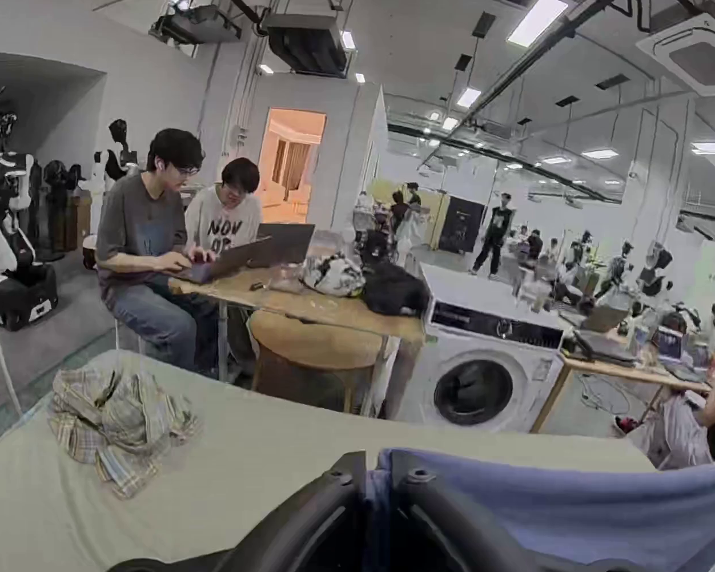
Question: Determine the additional camera distance of the point at (286, 149) over the point at (195, 518). (Unit: feet) No need to be exact. Answer in JSON.
Answer: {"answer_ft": 17}

Question: Tell me how far into the scene the point at (417, 287) sits, measured from the camera. (Unit: feet) No need to be exact. Answer in JSON.
Answer: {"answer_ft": 4}

Question: How far back from the lens is the point at (474, 297)? (Unit: feet) No need to be exact. Answer in JSON.
Answer: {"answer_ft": 4}

Question: What is the Euclidean distance between the point at (195, 518) and the point at (261, 333)? (Unit: feet) No need to be exact. Answer in JSON.
Answer: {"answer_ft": 4}

Question: Going by depth from the camera, is the point at (119, 440) the nearer one relative to the point at (519, 405)? Answer in JSON.
Answer: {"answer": true}

